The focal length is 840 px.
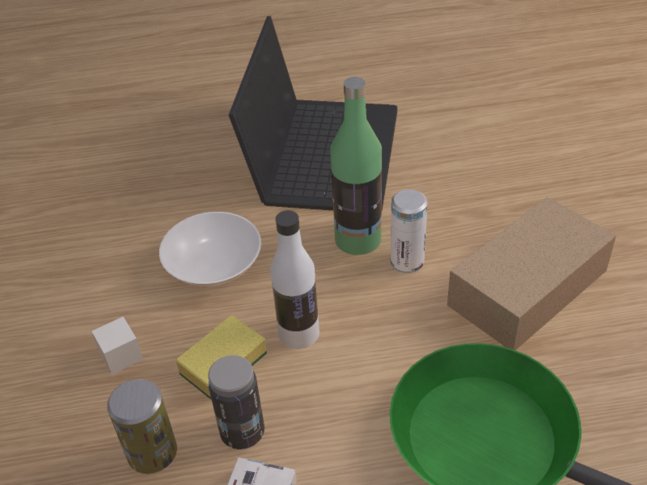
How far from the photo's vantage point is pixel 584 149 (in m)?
1.508

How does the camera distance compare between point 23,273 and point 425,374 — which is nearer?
point 425,374

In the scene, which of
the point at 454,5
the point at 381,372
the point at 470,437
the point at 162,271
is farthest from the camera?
the point at 454,5

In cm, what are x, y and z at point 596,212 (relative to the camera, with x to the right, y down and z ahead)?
(45.1, -4.9, 139.1)

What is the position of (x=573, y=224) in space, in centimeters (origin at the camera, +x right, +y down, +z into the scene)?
(37.6, -2.7, 126.5)

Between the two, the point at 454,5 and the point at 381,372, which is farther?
the point at 454,5

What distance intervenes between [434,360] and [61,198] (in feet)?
2.412

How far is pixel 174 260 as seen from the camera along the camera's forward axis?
4.369ft

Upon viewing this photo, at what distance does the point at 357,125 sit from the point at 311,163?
31.1 cm

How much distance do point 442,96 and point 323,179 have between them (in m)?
0.343

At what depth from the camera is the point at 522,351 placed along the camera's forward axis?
119.6 centimetres

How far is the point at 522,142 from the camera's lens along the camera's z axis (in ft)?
5.023

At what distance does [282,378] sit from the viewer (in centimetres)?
118.1

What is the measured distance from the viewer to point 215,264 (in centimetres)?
134.0

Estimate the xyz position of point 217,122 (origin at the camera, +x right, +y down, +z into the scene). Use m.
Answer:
(-0.203, -0.231, 1.618)

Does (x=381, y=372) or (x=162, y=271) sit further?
(x=162, y=271)

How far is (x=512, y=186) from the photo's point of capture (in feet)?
4.749

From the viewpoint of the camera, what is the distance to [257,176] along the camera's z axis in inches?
55.11

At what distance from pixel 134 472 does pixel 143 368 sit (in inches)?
6.59

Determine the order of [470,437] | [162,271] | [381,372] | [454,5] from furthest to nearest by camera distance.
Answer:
[454,5] > [162,271] > [381,372] > [470,437]

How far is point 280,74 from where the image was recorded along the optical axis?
1.549 metres

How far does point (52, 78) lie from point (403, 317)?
0.961 metres

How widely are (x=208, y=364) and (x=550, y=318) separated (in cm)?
49.8
